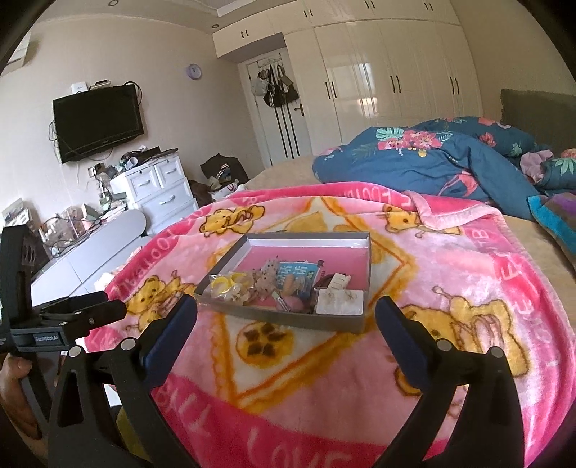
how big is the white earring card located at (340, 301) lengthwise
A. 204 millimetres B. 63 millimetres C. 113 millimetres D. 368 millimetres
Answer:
B
